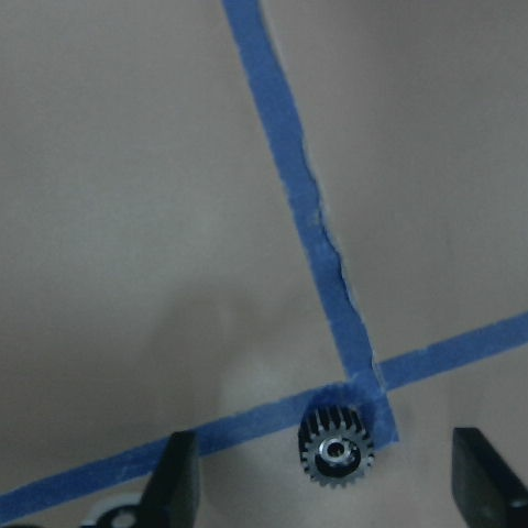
[request] Would you mind estimating how wide the small dark toothed bearing gear at (336, 442) is?
A. 45 millimetres
B. 92 millimetres
C. 22 millimetres
D. 190 millimetres
[reply] C
